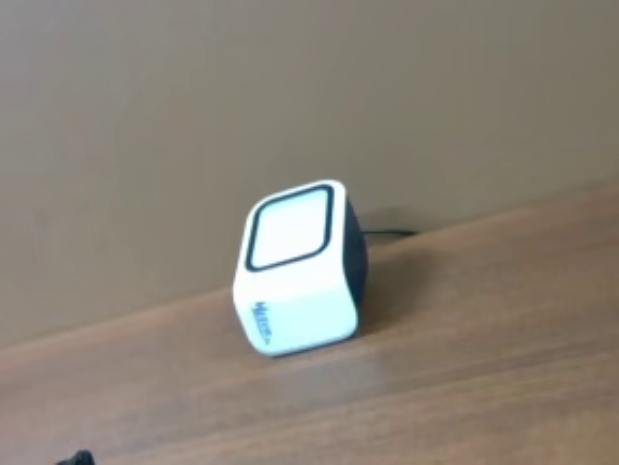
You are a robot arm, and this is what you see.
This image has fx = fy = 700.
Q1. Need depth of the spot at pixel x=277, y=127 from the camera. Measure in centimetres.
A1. 63

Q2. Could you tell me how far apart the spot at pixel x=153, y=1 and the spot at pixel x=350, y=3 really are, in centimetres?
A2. 16

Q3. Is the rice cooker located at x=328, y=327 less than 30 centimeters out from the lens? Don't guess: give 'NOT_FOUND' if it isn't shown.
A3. NOT_FOUND

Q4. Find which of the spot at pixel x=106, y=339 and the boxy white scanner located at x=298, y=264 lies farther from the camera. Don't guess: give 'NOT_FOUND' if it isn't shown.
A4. spot at pixel x=106, y=339

